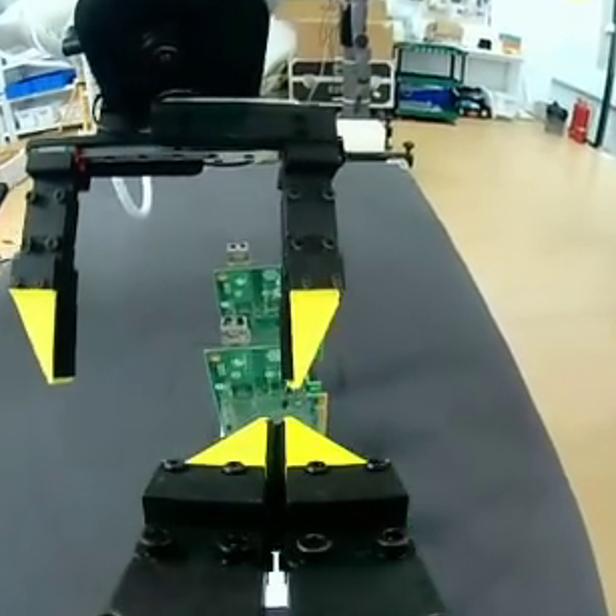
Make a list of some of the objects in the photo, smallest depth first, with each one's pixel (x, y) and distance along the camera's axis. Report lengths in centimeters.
green circuit board: [247, 384]; 24.1 cm
cardboard box: [316, 39]; 315.1 cm
red fire extinguisher: [580, 113]; 327.9 cm
cardboard box: [440, 31]; 359.0 cm

